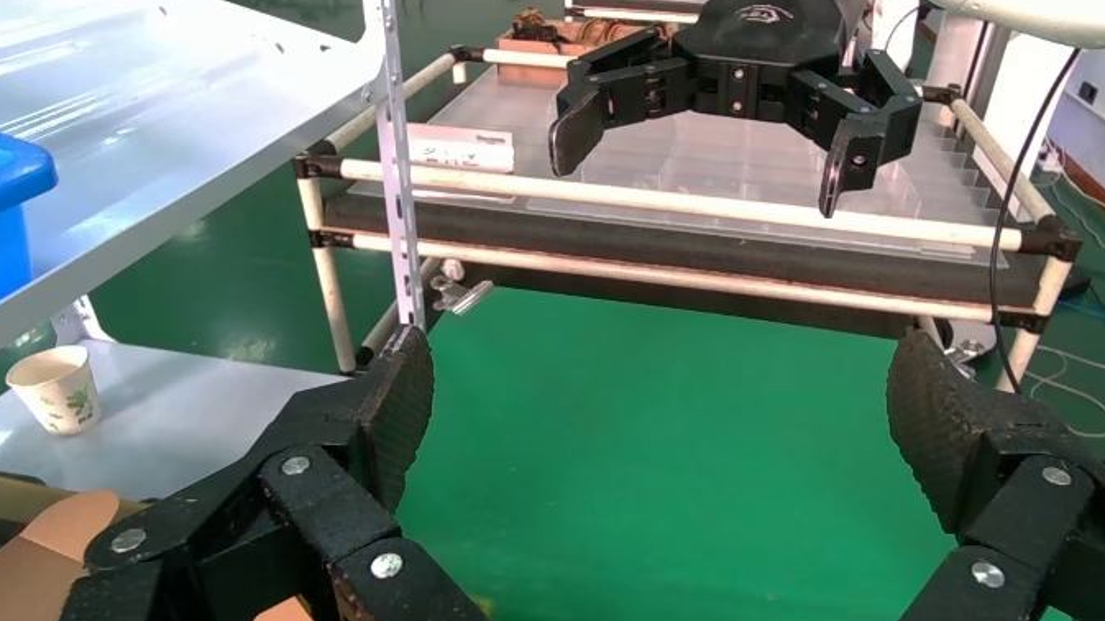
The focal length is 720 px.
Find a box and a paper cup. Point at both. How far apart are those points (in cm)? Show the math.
Box: pixel (27, 600), depth: about 41.5 cm
Paper cup: pixel (56, 388), depth: about 76.5 cm
Difference across the image: about 27.8 cm
Depth difference = 76.5 - 41.5 = 35.0 cm
Distance = sqrt(difference across the image^2 + depth difference^2) = sqrt(27.8^2 + 35.0^2) = 44.7 cm
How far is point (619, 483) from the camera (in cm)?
60.3
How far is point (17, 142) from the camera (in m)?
0.33
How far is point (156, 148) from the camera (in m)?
0.48
